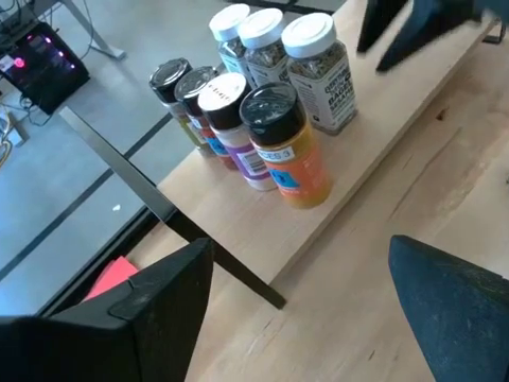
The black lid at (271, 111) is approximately 1.5 in in width.
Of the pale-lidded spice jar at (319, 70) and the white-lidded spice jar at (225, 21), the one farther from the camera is the white-lidded spice jar.
